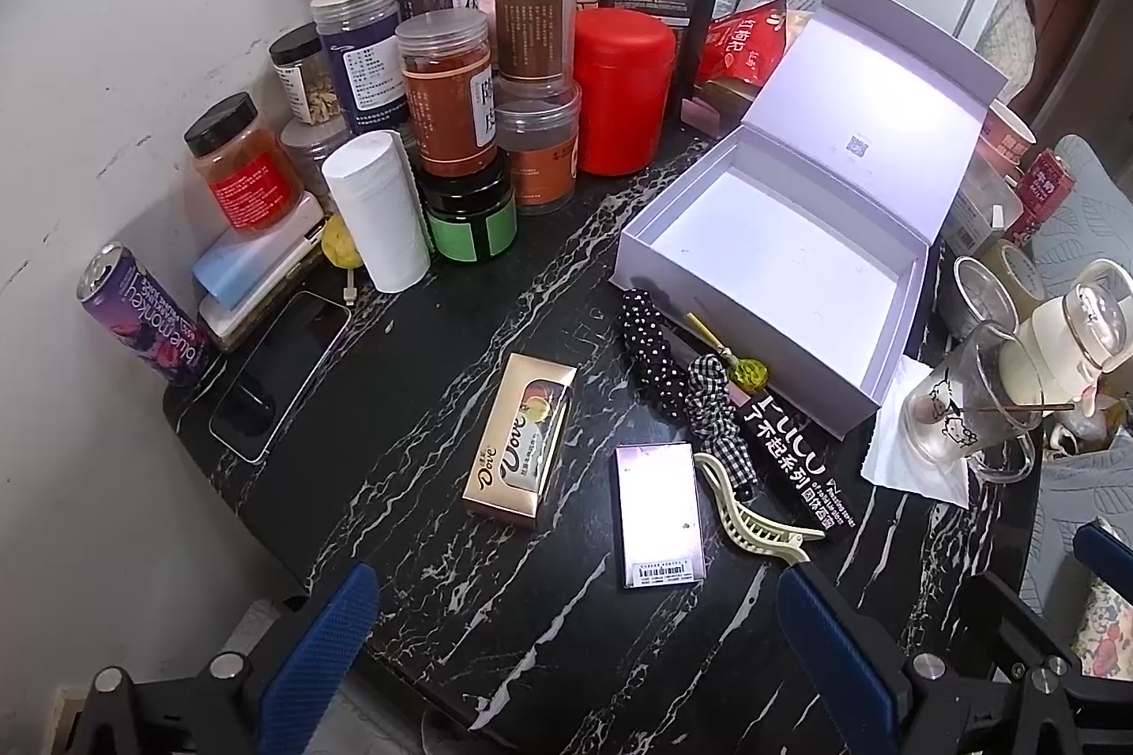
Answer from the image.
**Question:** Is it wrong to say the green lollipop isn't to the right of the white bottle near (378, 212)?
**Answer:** yes

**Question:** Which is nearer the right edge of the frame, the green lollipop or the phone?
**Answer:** the green lollipop

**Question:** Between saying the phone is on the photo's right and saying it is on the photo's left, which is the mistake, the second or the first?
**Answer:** the first

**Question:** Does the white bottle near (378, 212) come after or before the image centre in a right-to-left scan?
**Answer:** after

